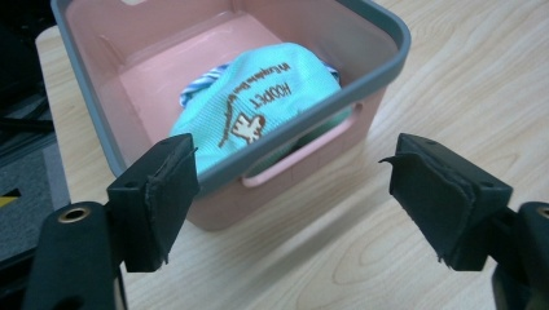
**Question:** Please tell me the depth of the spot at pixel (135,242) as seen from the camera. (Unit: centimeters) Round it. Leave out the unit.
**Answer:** 7

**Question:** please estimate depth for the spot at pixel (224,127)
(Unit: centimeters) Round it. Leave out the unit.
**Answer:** 20

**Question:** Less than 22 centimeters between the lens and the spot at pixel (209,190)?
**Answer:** Yep

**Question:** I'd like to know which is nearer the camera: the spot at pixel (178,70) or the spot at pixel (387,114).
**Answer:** spot at pixel (387,114)

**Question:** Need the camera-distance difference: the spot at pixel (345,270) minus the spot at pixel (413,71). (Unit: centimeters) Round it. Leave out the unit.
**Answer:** -9

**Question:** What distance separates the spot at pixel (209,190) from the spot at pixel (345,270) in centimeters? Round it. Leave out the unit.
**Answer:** 11

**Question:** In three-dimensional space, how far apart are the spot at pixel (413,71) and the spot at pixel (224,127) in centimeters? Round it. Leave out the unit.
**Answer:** 20

